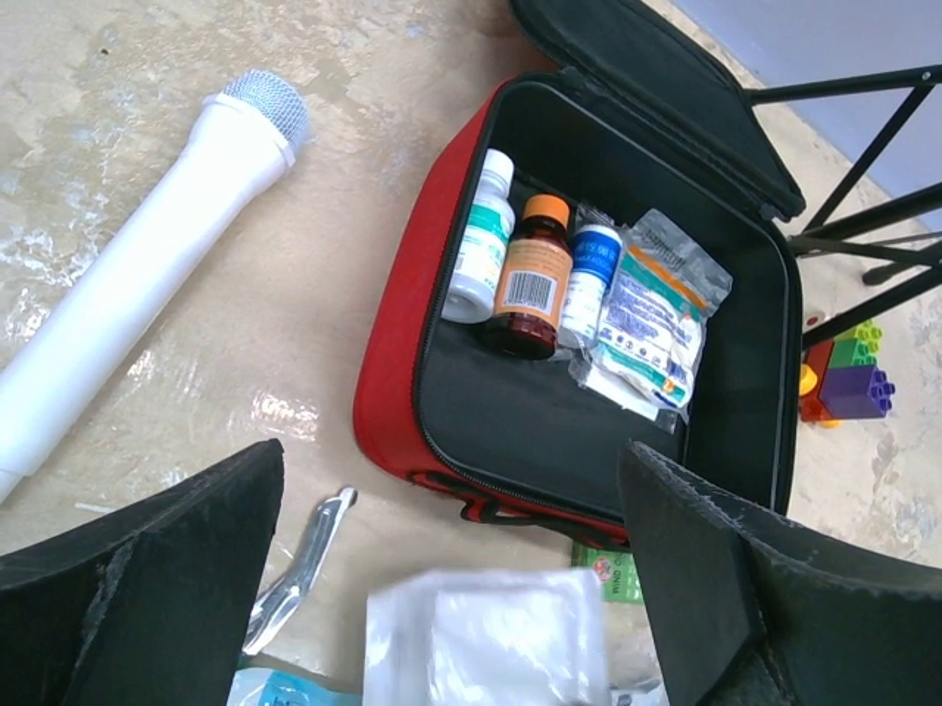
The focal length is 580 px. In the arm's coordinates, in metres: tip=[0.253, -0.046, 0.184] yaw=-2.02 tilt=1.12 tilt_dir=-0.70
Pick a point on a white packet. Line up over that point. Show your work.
White packet: at (482, 639)
Where the gripper would land: (307, 468)
Gap right in the image ~ 0.063 m
Gap up in the image ~ -0.074 m
Image right, in the arm's axes = (cos(yaw), sin(yaw)) = (cos(-2.02), sin(-2.02)) = (-0.434, -0.901)
Image up, in the arm's axes = (-sin(yaw), cos(yaw)) = (0.901, -0.434)
Move = gap right * image right + gap up * image up = 0.063 * (-0.434, -0.901) + (-0.074) * (0.901, -0.434) = (-0.094, -0.025) m
New position = tip + move = (0.253, -0.046) + (-0.094, -0.025) = (0.159, -0.071) m
Distance to move = sqrt((-0.094)**2 + (-0.025)**2) = 0.097 m
Lined up before the move (within 0.02 m)? 0.097 >= 0.02, so no
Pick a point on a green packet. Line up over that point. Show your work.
Green packet: at (615, 572)
Where the gripper would land: (307, 468)
Gap right in the image ~ 0.191 m
Gap up in the image ~ -0.063 m
Image right, in the arm's axes = (cos(yaw), sin(yaw)) = (cos(-2.02), sin(-2.02)) = (-0.434, -0.901)
Image up, in the arm's axes = (-sin(yaw), cos(yaw)) = (0.901, -0.434)
Move = gap right * image right + gap up * image up = 0.191 * (-0.434, -0.901) + (-0.063) * (0.901, -0.434) = (-0.140, -0.145) m
New position = tip + move = (0.253, -0.046) + (-0.140, -0.145) = (0.113, -0.191) m
Distance to move = sqrt((-0.140)**2 + (-0.145)**2) = 0.202 m
Lined up before the move (within 0.02 m)? 0.202 >= 0.02, so no
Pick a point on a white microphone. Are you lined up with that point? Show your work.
White microphone: at (250, 131)
Where the gripper would land: (307, 468)
Gap right in the image ~ -0.045 m
Gap up in the image ~ 0.154 m
Image right, in the arm's axes = (cos(yaw), sin(yaw)) = (cos(-2.02), sin(-2.02)) = (-0.434, -0.901)
Image up, in the arm's axes = (-sin(yaw), cos(yaw)) = (0.901, -0.434)
Move = gap right * image right + gap up * image up = -0.045 * (-0.434, -0.901) + 0.154 * (0.901, -0.434) = (0.158, -0.026) m
New position = tip + move = (0.253, -0.046) + (0.158, -0.026) = (0.411, -0.072) m
Distance to move = sqrt(0.158**2 + (-0.026)**2) = 0.160 m
Lined up (within 0.02 m)? 0.160 >= 0.02, so no
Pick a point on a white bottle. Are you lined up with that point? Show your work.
White bottle: at (473, 287)
Where the gripper would land: (307, 468)
Gap right in the image ~ 0.070 m
Gap up in the image ~ 0.094 m
Image right, in the arm's axes = (cos(yaw), sin(yaw)) = (cos(-2.02), sin(-2.02)) = (-0.434, -0.901)
Image up, in the arm's axes = (-sin(yaw), cos(yaw)) = (0.901, -0.434)
Move = gap right * image right + gap up * image up = 0.070 * (-0.434, -0.901) + 0.094 * (0.901, -0.434) = (0.054, -0.104) m
New position = tip + move = (0.253, -0.046) + (0.054, -0.104) = (0.307, -0.150) m
Distance to move = sqrt(0.054**2 + (-0.104)**2) = 0.117 m
Lined up (within 0.02 m)? 0.117 >= 0.02, so no
